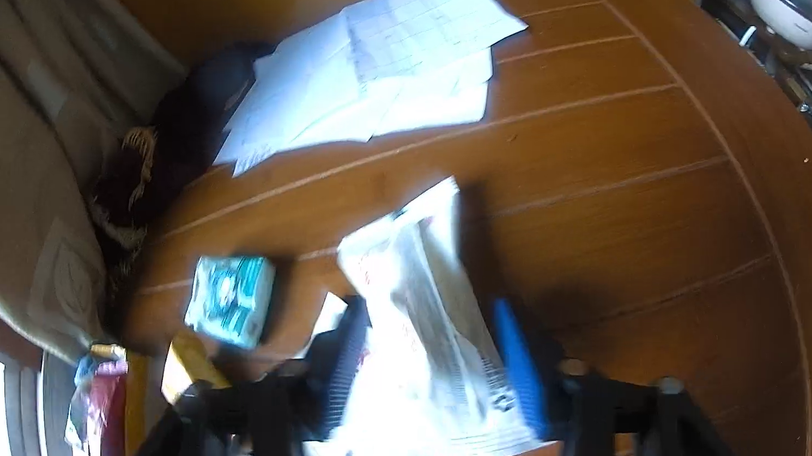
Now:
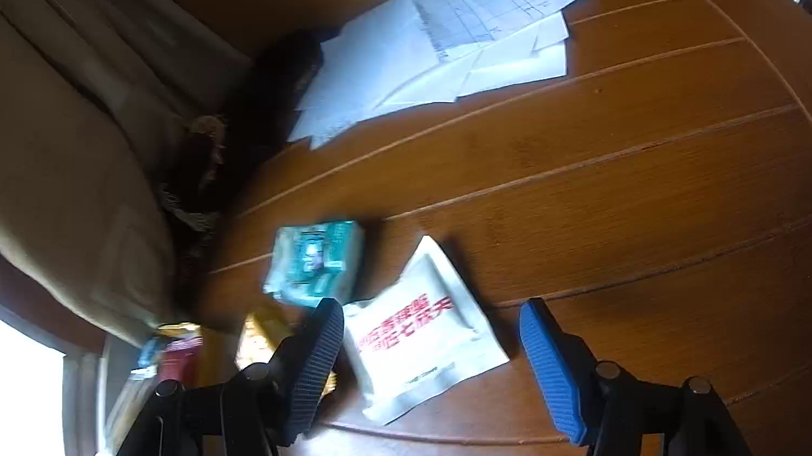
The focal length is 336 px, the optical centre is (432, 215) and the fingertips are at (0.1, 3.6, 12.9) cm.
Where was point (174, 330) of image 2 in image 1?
[104, 350]
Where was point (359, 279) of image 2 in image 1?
[268, 317]
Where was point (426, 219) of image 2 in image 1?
[333, 262]
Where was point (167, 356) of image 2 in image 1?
[97, 379]
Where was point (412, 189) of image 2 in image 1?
[321, 230]
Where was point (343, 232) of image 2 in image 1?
[255, 269]
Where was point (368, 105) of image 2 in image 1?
[289, 135]
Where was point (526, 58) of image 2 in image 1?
[444, 98]
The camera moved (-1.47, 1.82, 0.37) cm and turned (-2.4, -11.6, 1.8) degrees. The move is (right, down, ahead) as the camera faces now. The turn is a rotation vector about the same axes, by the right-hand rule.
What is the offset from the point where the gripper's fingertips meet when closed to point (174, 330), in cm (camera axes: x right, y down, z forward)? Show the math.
Same point in image 1: (104, 350)
Lens distortion: too large to triangulate
Depth by eye: about 22.2 cm
Right of the camera: about -23.2 cm
Down from the camera: about 10.3 cm
Offset = (right, down, depth) - fingertips = (-23.2, 10.3, 22.2) - (0.1, 3.6, 12.9) = (-23.3, 6.7, 9.3) cm
Would closing now pinch that exact spot? no
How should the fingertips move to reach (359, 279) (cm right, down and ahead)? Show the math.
Same point in image 1: (268, 317)
Lens distortion: too large to triangulate
Depth by eye: about 19.8 cm
Right of the camera: about -4.4 cm
Down from the camera: about 3.9 cm
Offset = (right, down, depth) - fingertips = (-4.4, 3.9, 19.8) - (0.1, 3.6, 12.9) = (-4.5, 0.3, 6.9) cm
Would closing now pinch that exact spot? no
